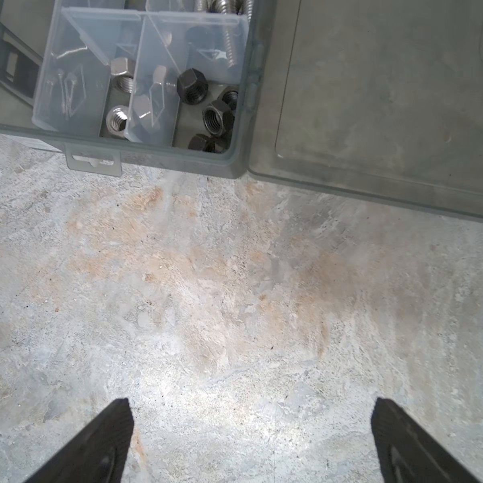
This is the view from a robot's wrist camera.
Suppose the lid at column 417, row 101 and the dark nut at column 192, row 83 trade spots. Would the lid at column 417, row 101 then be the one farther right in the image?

No.

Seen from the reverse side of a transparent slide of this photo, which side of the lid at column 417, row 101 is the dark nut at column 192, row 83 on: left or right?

Right.

